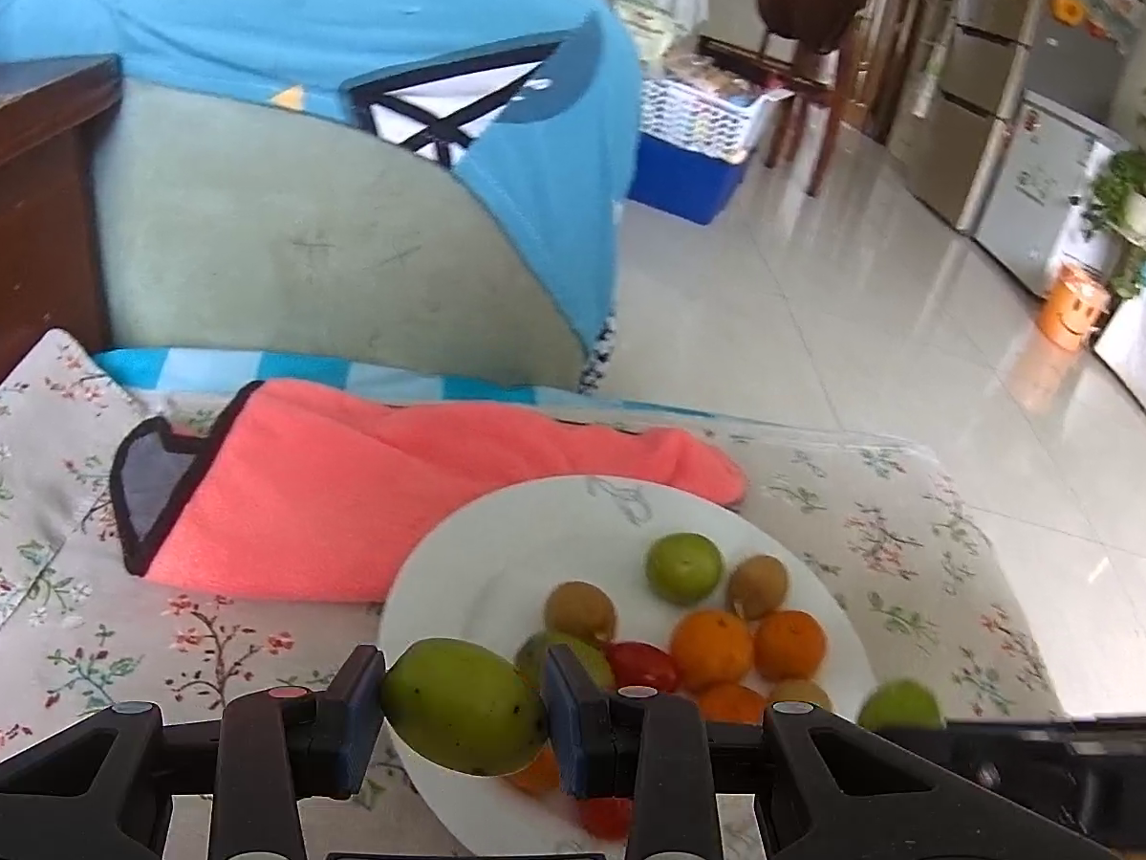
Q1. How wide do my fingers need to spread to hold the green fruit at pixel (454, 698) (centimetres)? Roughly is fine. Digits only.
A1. 3

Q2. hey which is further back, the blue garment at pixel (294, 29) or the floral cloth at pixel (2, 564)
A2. blue garment

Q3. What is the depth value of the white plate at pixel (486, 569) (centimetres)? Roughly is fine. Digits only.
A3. 29

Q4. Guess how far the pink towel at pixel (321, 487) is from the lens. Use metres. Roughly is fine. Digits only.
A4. 0.29

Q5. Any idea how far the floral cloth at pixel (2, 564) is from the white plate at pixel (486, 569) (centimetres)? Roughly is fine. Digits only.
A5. 21

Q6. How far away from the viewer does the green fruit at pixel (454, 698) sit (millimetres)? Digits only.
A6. 135

